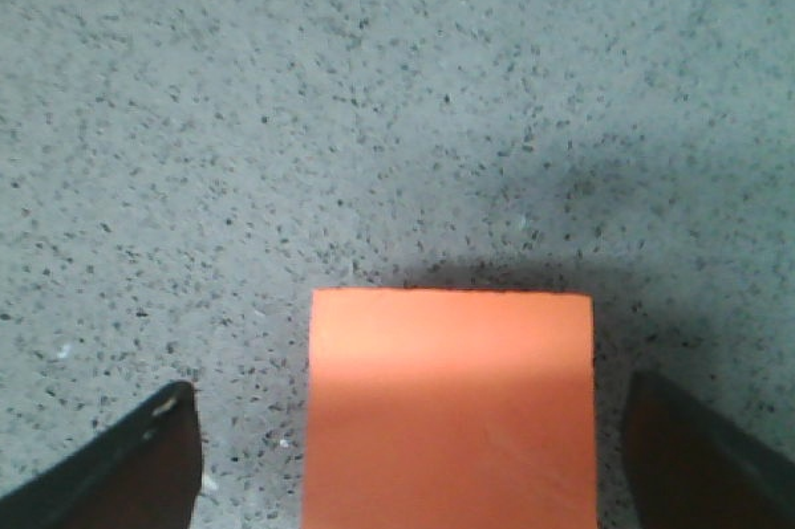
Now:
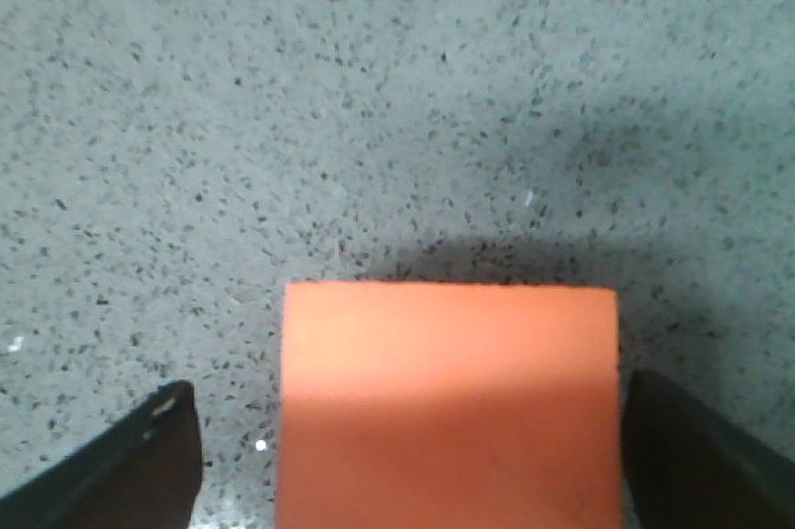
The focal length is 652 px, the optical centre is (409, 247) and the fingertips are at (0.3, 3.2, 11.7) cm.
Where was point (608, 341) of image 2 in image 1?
[586, 338]
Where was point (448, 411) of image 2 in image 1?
[450, 395]
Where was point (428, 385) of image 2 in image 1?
[432, 374]
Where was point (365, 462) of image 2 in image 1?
[379, 439]
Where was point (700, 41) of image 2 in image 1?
[674, 85]
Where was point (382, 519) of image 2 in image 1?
[393, 487]
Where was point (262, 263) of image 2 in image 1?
[284, 279]
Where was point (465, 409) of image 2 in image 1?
[464, 394]
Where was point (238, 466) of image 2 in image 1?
[261, 461]
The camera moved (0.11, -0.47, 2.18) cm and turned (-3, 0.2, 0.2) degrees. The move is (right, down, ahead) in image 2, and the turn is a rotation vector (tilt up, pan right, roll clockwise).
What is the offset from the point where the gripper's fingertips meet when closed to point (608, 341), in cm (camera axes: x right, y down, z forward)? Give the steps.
In image 1: (586, 338)
Lens distortion: small
With the camera's turn undone = (586, 338) rotated by (3, -0.2, -0.2) degrees = (583, 303)
Shift in y = 303 − 341 = -38 px
Pixels from centre = 303 − 247 = 56 px
Depth = (focal length × move down − pixels from centre × move ahead) ÷ shift = (652 × (-0.47) − 56 × 2.18) ÷ (-38) = (-306.44 − 122.08) ÷ (-38) = -428.52 ÷ (-38) = 11.3 cm
Right of the camera = (x − centre x) × depth ÷ focal length = (608 − 409) × 11.3 ÷ 652 = 3.4 cm
Down from the camera = (y − centre y) × depth ÷ focal length = (341 − 247) × 11.3 ÷ 652 = 1.6 cm
From the fingertips = (right, down, depth) − fingertips = (3.4, 1.6, 11.3) − (0.3, 3.2, 11.7) = (3.1, -1.6, -0.4) cm
Between the fingers? maybe
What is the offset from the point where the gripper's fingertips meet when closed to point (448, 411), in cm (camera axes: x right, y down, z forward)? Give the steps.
In image 1: (450, 395)
Lens distortion: small
With the camera's turn undone = (450, 395) rotated by (3, -0.2, -0.2) degrees = (448, 359)
Shift in y = 359 − 411 = -52 px
Pixels from centre = 359 − 247 = 112 px
Depth = (focal length × move down − pixels from centre × move ahead) ÷ shift = (652 × (-0.47) − 112 × 2.18) ÷ (-52) = (-306.44 − 244.16) ÷ (-52) = -550.6 ÷ (-52) = 10.6 cm
Right of the camera = (x − centre x) × depth ÷ focal length = (448 − 409) × 10.6 ÷ 652 = 0.6 cm
Down from the camera = (y − centre y) × depth ÷ focal length = (411 − 247) × 10.6 ÷ 652 = 2.7 cm
From the fingertips = (right, down, depth) − fingertips = (0.6, 2.7, 10.6) − (0.3, 3.2, 11.7) = (0.3, -0.5, -1.1) cm
Between the fingers? yes
